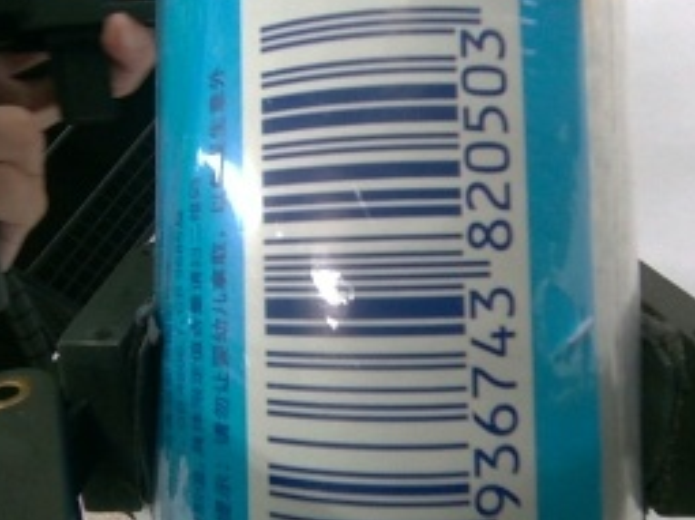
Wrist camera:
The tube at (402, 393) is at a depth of 55 millimetres.
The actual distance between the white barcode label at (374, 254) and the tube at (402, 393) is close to 13 millimetres.
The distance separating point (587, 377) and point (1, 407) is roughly 62 millimetres.
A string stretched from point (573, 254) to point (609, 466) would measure 22 millimetres.
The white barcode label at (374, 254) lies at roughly 55 millimetres from the camera.
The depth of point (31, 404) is 62 millimetres.
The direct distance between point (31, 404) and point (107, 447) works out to 10 millimetres.
